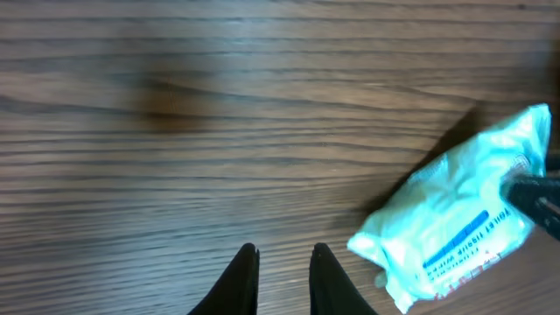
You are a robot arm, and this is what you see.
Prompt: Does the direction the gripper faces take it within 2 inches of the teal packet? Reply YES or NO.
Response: NO

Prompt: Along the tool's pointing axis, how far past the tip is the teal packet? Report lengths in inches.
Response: About 2.0 inches

